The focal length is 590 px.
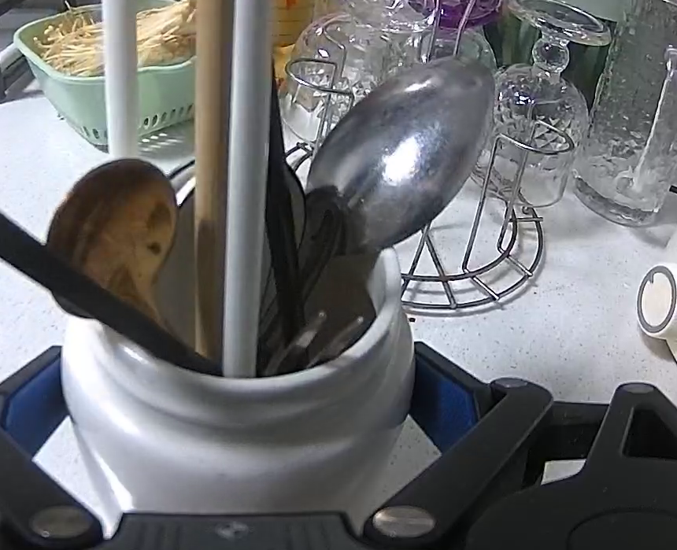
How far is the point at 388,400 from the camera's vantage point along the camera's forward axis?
0.111 meters

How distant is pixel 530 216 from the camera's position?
1.145ft

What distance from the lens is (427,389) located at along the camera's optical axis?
12.3 centimetres

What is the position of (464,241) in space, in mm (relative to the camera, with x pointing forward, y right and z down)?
(334, 73, -18)

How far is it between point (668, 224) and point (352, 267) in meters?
0.361

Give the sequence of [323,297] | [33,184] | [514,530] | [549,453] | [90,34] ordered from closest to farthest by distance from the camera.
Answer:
1. [514,530]
2. [549,453]
3. [323,297]
4. [33,184]
5. [90,34]

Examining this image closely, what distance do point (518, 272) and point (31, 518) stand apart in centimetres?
30.2

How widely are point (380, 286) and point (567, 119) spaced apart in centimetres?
23.5

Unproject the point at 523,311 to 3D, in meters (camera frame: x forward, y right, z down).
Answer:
(0.301, 0.100, 0.020)

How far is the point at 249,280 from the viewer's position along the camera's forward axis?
3.56 inches

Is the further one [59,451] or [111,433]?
[59,451]

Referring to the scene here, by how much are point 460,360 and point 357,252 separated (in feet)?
0.561

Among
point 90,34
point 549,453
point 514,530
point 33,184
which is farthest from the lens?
point 90,34

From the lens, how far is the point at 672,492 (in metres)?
0.062

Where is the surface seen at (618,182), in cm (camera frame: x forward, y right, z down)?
(35.6, 19.0, -5.6)

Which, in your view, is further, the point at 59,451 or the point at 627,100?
the point at 627,100

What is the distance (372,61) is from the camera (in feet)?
1.001

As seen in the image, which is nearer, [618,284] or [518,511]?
[518,511]

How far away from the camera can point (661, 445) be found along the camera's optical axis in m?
0.081

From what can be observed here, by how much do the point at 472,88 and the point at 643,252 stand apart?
0.306m

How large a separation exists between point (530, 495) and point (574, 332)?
9.94 inches

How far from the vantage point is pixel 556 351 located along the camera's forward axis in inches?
11.16

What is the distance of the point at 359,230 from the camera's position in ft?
0.375
